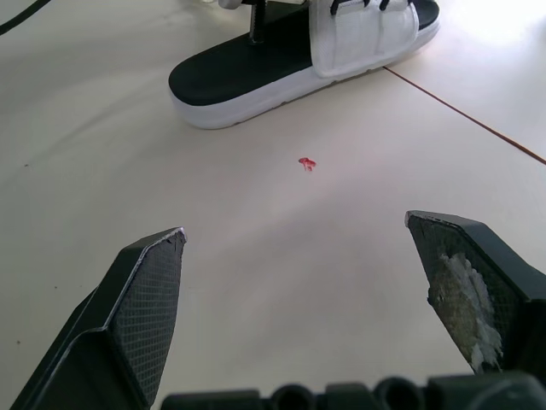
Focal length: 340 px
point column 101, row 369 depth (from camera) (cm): 6.1
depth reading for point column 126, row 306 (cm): 6.5
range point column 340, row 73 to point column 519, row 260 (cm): 25.7
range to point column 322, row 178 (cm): 23.7
